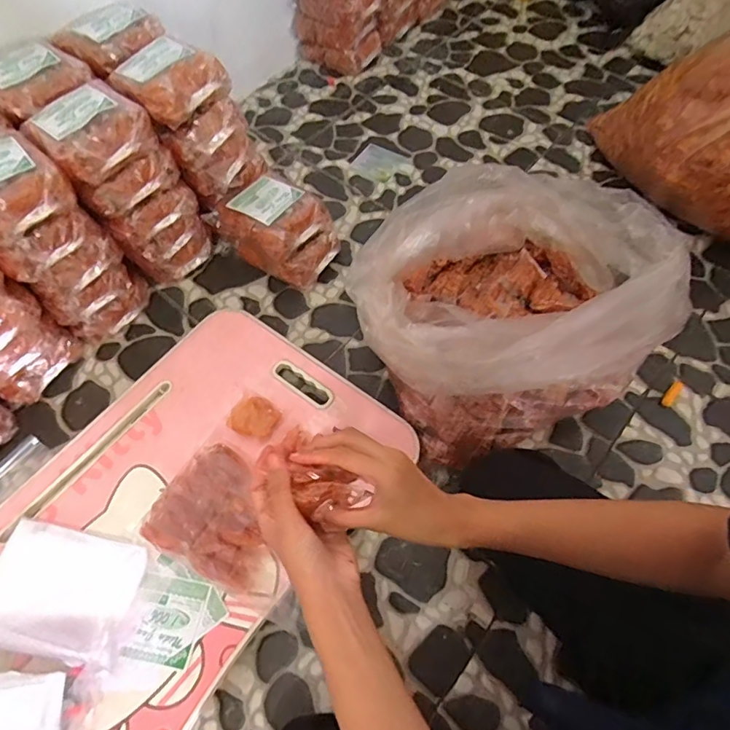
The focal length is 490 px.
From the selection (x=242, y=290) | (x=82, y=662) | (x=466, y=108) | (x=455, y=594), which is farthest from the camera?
(x=466, y=108)

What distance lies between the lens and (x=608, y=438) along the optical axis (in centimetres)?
67.4

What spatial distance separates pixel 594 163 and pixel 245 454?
0.803 m

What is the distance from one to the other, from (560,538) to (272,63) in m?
1.134

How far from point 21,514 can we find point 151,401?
20.5 cm

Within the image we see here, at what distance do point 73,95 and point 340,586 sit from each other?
0.700 metres

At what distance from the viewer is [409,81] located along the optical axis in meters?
1.068

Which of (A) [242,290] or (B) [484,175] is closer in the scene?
(B) [484,175]

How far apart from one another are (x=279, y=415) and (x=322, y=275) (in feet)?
0.973

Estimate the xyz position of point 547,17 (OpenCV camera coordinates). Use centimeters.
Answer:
(40.7, -77.6, 110.2)

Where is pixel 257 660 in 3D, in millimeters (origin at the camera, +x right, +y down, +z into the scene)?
(-126, 348, 581)

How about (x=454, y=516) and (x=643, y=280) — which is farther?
(x=643, y=280)

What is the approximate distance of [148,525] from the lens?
573mm

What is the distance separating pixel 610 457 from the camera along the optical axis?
2.163 feet

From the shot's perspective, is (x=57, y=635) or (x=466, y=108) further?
(x=466, y=108)

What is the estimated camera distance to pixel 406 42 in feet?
3.654

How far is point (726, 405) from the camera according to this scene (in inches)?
26.37

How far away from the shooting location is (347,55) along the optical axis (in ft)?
3.414

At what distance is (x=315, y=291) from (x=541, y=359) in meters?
0.418

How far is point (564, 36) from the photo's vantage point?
41.56 inches

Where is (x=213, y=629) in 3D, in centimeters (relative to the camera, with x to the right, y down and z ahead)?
(-17.0, 29.8, 55.6)

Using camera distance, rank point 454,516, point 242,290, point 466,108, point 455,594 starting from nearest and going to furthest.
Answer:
point 454,516 < point 455,594 < point 242,290 < point 466,108

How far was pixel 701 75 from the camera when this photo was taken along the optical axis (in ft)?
2.120
